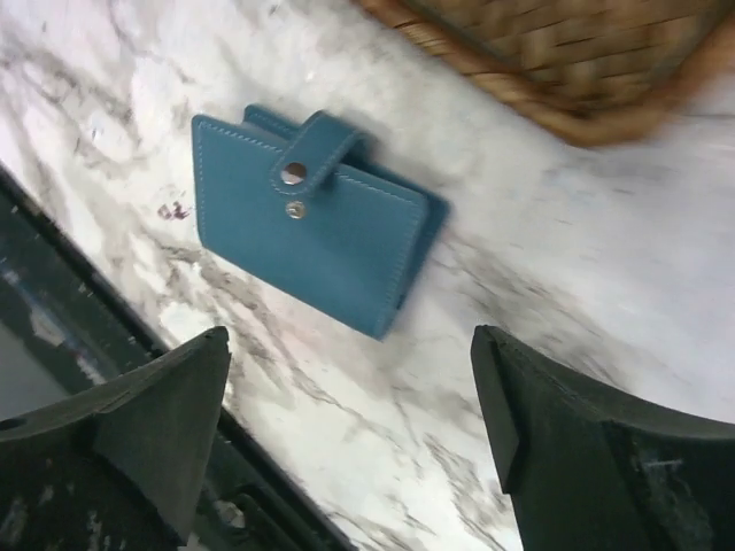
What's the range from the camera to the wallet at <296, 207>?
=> 18.6 cm
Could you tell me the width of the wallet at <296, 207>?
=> 11.0 cm
